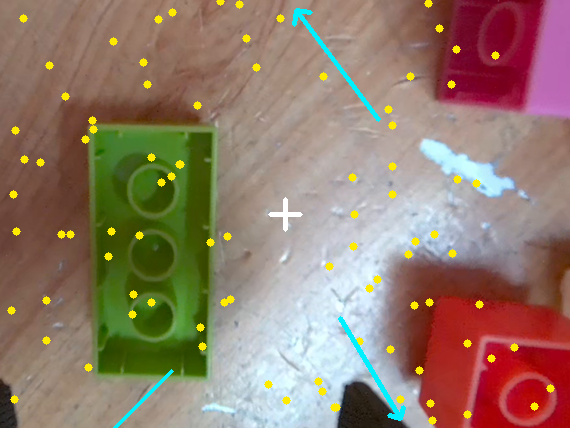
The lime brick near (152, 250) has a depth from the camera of 4.3 inches.
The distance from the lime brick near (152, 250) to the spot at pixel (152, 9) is 2.3 inches.
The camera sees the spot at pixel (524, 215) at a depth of 5.6 inches.
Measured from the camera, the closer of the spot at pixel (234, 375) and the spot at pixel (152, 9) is the spot at pixel (152, 9).
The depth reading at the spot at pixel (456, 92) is 4.8 inches.
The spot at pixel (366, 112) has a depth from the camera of 4.9 inches.
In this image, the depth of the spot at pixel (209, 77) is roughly 4.4 inches.
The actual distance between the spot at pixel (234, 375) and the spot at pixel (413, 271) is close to 2.3 inches.
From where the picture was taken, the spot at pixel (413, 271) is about 5.5 inches away.
